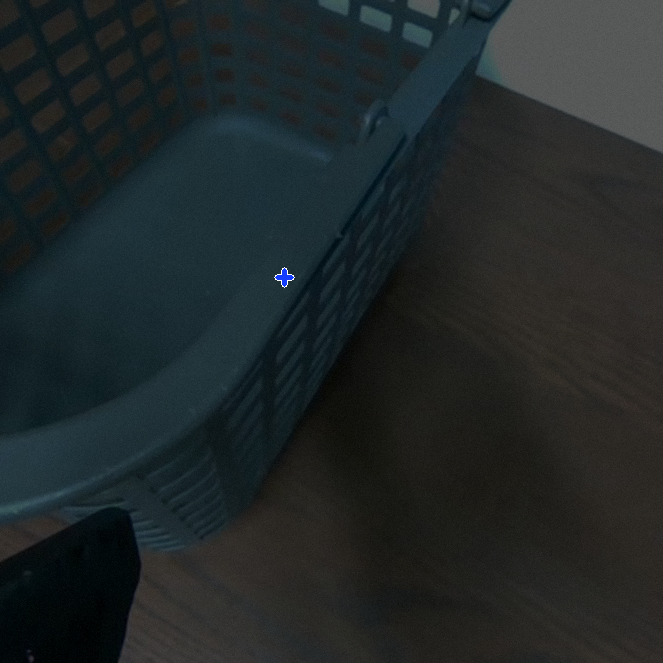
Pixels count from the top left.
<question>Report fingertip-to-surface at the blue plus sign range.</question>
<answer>3.8 in</answer>
